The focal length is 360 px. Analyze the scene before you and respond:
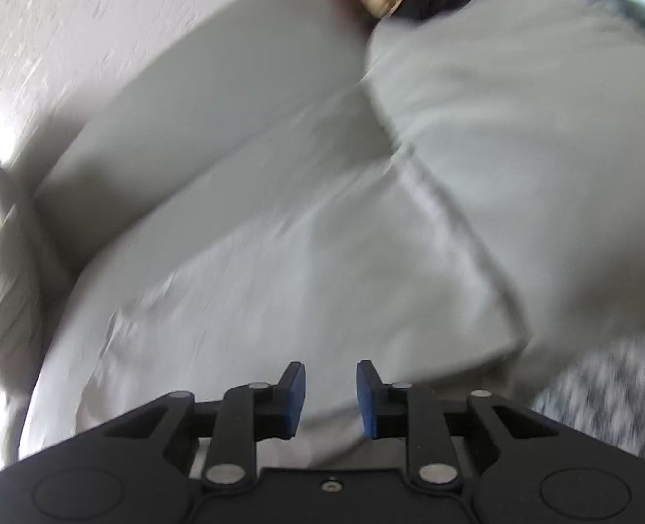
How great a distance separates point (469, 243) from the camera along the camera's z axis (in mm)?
231

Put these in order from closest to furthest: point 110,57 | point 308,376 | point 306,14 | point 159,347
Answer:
point 308,376, point 159,347, point 306,14, point 110,57

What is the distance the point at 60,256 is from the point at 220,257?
724 mm

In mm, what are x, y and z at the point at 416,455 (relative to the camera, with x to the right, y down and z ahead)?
(18, 36, 60)

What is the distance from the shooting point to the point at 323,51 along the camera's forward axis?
0.521 meters

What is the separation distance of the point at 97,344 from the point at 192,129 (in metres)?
0.406

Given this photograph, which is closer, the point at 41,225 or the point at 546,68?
the point at 546,68

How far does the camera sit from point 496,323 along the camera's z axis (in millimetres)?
190

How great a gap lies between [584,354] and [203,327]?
0.316 metres

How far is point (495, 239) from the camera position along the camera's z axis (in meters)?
0.211

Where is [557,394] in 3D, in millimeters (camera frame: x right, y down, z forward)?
(123, 68, 152)

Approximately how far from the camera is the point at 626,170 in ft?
0.467

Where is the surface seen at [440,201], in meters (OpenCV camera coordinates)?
(0.091, -0.048, 0.270)

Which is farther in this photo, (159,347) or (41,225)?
(41,225)

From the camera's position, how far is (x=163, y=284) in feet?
1.440

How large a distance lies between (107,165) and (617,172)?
0.833 metres

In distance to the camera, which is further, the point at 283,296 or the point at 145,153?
the point at 145,153

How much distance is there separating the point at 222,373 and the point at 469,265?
0.677 ft

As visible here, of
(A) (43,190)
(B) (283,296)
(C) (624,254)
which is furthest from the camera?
(A) (43,190)

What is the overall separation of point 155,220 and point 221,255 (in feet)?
0.967

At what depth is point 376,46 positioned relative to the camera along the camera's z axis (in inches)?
19.24

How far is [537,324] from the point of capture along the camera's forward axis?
16.9 cm

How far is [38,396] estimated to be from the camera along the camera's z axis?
0.502 metres
